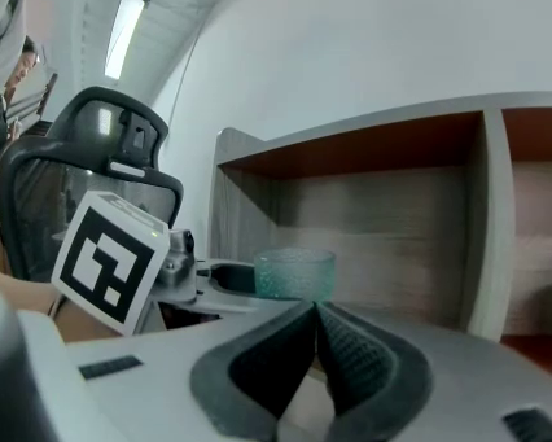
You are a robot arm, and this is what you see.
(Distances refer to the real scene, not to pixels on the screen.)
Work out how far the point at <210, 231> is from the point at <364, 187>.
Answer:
22.7 cm.
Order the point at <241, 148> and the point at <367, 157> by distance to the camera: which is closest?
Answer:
The point at <367, 157>.
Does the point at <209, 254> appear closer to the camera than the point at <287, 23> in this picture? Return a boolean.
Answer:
True
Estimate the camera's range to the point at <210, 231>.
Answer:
27.8 cm.
